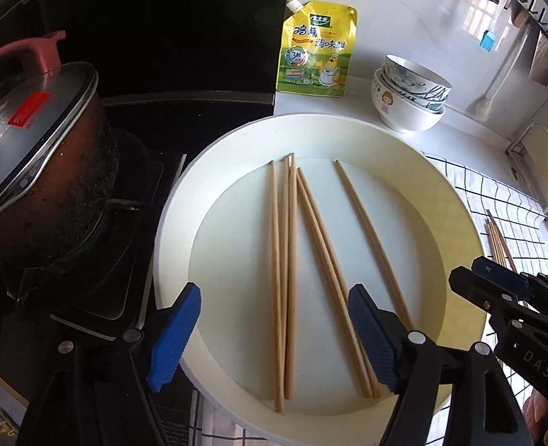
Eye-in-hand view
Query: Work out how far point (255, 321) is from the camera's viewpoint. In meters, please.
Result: 0.185 m
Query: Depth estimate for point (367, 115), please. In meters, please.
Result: 0.388 m
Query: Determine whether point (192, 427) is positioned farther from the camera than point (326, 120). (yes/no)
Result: no
